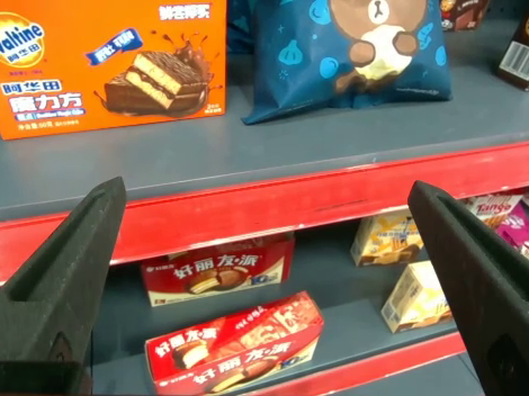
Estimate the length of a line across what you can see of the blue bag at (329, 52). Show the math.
Physical span: about 15.7 cm
Opposite edges: (255, 62), (443, 39)
Apparent span = sqrt((443 - 255)^2 + (62 - 39)^2) = 189 px
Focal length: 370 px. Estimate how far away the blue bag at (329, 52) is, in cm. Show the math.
Depth = focal length * physical span / apparent span = 370 * 15.7 / 189 = 30.7 cm
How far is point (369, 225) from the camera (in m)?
0.673
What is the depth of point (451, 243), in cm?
9.7
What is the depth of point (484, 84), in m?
0.387
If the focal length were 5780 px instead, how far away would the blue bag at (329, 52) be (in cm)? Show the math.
Depth = focal length * physical span / apparent span = 5780 * 15.7 / 189 = 480.1 cm
